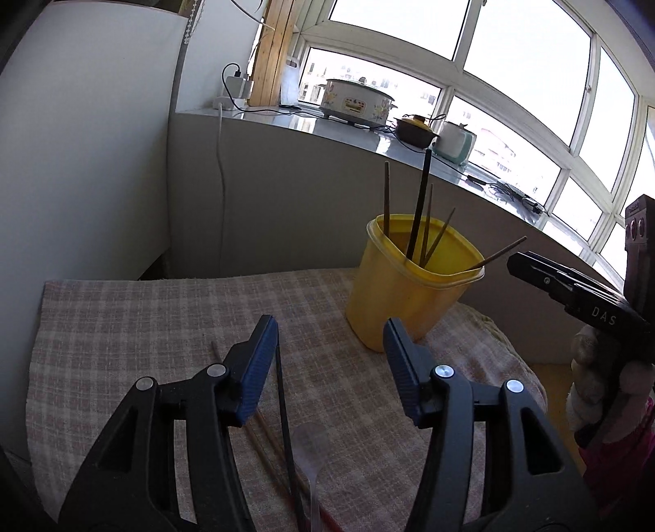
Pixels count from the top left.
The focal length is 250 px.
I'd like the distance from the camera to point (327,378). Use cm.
approx. 25.3 cm
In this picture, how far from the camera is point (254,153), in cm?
approx. 39.6 cm
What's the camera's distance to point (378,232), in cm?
approx. 24.8 cm
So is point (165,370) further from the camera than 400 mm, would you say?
no
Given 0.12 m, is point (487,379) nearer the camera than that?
no
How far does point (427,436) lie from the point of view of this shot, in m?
approx. 0.212 m
